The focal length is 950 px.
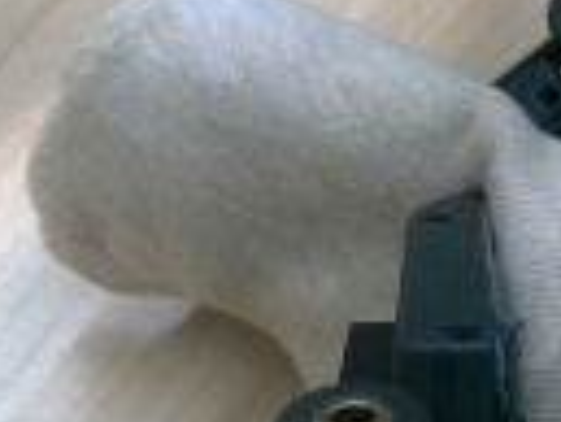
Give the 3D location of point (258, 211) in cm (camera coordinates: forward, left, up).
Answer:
(10.4, 0.2, 0.0)

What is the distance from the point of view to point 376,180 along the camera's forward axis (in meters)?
0.097

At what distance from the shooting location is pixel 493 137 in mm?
92

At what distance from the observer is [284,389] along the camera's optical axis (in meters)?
0.145

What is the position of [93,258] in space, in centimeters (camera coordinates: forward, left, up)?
(13.5, 2.4, -0.7)

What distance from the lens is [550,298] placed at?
0.268 ft

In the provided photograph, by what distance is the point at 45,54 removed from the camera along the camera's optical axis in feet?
0.608

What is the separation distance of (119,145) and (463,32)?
0.110 metres

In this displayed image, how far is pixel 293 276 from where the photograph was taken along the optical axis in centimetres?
10.8

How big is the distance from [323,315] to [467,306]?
0.038 m

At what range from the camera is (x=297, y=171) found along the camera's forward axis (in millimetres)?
99

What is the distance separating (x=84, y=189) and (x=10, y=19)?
8.6cm

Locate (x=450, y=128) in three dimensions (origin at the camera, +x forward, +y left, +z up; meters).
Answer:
(0.094, -0.017, 0.008)

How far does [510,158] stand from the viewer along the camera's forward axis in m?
0.090

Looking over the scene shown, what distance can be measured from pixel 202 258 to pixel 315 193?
19 millimetres

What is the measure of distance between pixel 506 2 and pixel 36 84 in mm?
97

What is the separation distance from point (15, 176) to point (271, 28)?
0.082 meters

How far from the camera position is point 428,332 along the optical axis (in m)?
0.070
